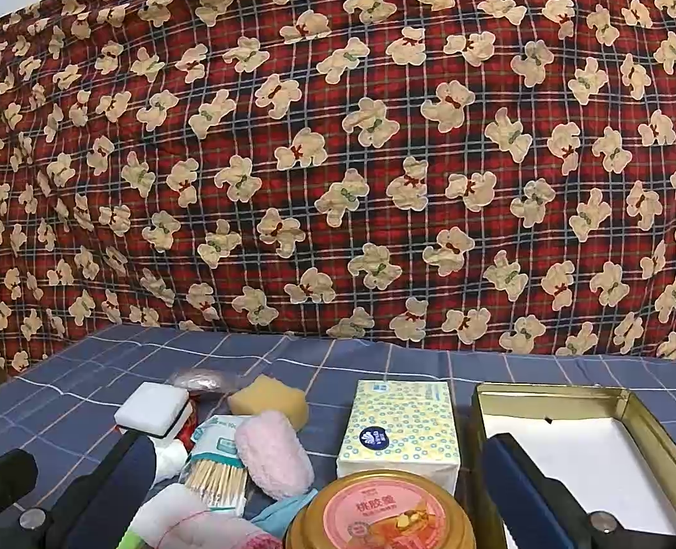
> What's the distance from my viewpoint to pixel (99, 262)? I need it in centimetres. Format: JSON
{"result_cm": 66.8}
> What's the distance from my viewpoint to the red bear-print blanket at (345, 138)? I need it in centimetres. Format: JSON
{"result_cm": 52.0}
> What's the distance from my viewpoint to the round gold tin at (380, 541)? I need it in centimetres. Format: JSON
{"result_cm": 18.1}
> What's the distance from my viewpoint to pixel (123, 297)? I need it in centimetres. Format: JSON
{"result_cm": 68.0}
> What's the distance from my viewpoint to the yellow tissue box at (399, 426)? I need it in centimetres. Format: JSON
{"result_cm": 29.4}
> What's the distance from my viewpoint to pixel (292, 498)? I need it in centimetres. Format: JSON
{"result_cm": 24.4}
